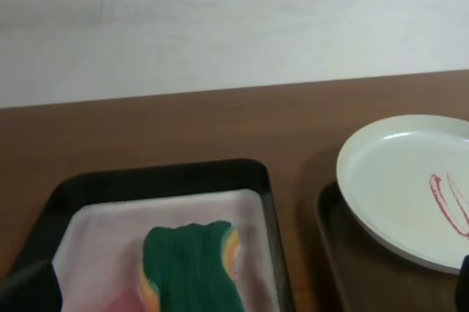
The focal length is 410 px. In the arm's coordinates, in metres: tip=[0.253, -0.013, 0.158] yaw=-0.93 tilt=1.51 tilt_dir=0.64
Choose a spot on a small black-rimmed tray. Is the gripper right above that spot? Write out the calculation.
Small black-rimmed tray: pixel (106, 206)
Going straight down, the gripper lands: below the picture
Error right in the picture ~ -0.150 m
Error up in the picture ~ 0.228 m
Picture right, in the arm's axes = (cos(yaw), sin(yaw)) = (cos(-0.93), sin(-0.93)) = (0.598, -0.802)
Picture up, in the arm's axes = (-sin(yaw), cos(yaw)) = (0.802, 0.598)
Move = error right * picture right + error up * picture up = -0.150 * (0.598, -0.802) + 0.228 * (0.802, 0.598) = (0.093, 0.257) m
Target = tip + move = (0.253, -0.013) + (0.093, 0.257) = (0.346, 0.244) m
Distance to move = sqrt(0.093**2 + 0.257**2) = 0.273 m
Lined up (within 0.02 m)? 0.273 >= 0.02, so no
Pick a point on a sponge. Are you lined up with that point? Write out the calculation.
Sponge: pixel (189, 291)
Going straight down, the gripper lands: below the picture
Error right in the picture ~ -0.051 m
Error up in the picture ~ 0.109 m
Picture right, in the arm's axes = (cos(yaw), sin(yaw)) = (cos(-0.93), sin(-0.93)) = (0.598, -0.802)
Picture up, in the arm's axes = (-sin(yaw), cos(yaw)) = (0.802, 0.598)
Move = error right * picture right + error up * picture up = -0.051 * (0.598, -0.802) + 0.109 * (0.802, 0.598) = (0.057, 0.106) m
Target = tip + move = (0.253, -0.013) + (0.057, 0.106) = (0.310, 0.093) m
Distance to move = sqrt(0.057**2 + 0.106**2) = 0.120 m
Lined up (within 0.02 m)? 0.120 >= 0.02, so no
